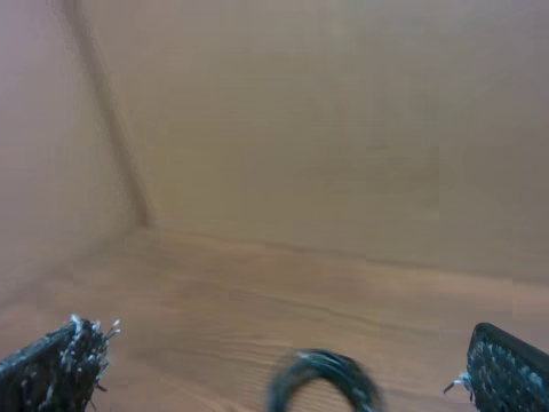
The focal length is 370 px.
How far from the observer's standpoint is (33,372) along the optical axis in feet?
0.233

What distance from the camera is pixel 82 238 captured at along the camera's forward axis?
3.460 feet

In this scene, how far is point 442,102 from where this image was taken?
0.551m

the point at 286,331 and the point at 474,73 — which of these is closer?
the point at 474,73

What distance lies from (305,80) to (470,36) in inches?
10.63

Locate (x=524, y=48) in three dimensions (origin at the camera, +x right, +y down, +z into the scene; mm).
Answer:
(328, -206, 467)

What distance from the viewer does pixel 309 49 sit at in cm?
63.2

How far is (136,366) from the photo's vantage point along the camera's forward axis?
24.00 inches

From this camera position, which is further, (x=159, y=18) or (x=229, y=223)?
(x=229, y=223)

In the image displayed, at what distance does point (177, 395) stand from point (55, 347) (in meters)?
0.530

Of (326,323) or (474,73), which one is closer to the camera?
(474,73)

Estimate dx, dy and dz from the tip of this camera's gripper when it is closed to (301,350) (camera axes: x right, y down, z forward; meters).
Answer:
(0.038, 0.187, 0.471)

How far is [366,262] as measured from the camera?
73.9 centimetres

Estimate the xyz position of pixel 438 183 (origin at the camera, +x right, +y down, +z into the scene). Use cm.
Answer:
(27.4, -3.7, 60.5)

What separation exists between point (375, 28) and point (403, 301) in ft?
1.447

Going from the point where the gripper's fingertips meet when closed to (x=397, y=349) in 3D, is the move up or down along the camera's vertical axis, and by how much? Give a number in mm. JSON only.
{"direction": "down", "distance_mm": 173}

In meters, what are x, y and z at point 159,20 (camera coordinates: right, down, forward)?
(-0.243, -0.394, 0.791)

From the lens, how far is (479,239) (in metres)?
0.604

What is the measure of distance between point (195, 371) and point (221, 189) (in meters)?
0.442

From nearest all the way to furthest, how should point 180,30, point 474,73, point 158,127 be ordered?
point 474,73 < point 180,30 < point 158,127

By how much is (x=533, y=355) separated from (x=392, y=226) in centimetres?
63.7

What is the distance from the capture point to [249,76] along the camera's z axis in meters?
0.722

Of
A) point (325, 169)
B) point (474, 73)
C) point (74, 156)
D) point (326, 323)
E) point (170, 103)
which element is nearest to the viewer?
point (474, 73)

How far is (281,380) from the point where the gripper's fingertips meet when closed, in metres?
0.477

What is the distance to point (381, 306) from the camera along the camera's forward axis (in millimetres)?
618

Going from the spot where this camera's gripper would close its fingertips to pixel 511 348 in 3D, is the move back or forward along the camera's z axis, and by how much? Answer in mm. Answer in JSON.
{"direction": "back", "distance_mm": 18}

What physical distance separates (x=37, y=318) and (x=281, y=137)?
2.118 ft
